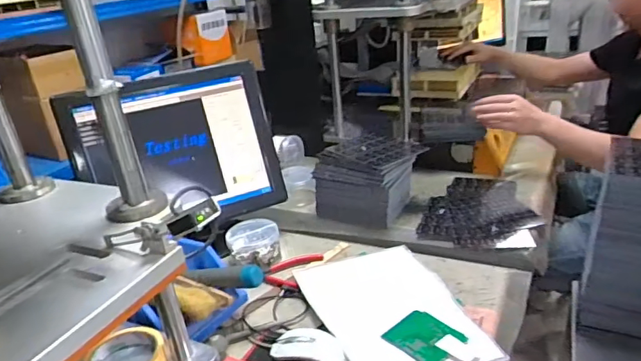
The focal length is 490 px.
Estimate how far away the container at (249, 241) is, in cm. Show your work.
Edge pixels: (225, 243), (281, 243)
Real size ≈ 10.2 cm
Size in pixels = 281 − 225 = 56 px
Depth = focal length × real size ÷ size in pixels = 490 × 10.2 ÷ 56 = 89.2 cm
